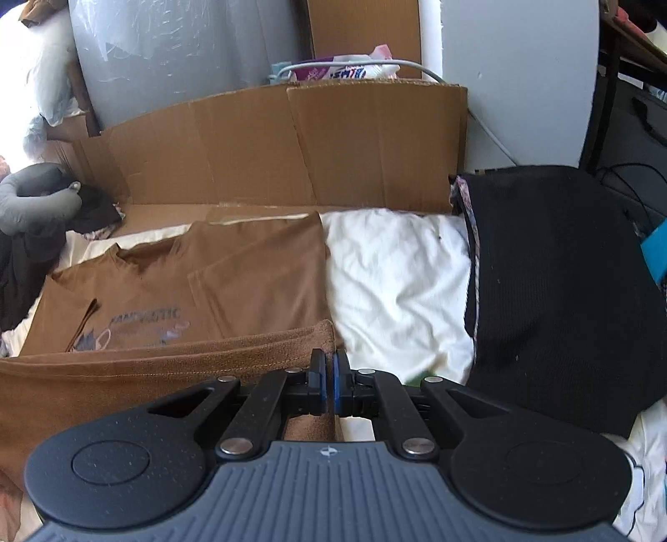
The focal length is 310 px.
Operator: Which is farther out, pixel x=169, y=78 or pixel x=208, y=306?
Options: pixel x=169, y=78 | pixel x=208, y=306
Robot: pixel x=169, y=78
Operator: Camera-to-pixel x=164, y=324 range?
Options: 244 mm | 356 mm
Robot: 356 mm
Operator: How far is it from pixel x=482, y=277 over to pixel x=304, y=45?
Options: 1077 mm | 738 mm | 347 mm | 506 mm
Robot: 738 mm
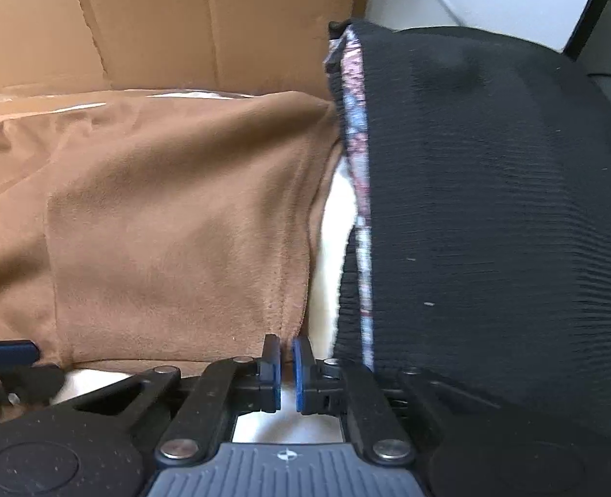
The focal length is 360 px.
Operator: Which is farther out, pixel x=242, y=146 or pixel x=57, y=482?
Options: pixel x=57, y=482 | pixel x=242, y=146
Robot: pixel x=242, y=146
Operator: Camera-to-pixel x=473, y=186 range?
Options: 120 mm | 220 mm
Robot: 120 mm
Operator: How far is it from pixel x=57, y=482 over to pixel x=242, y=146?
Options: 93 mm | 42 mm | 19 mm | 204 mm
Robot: 204 mm
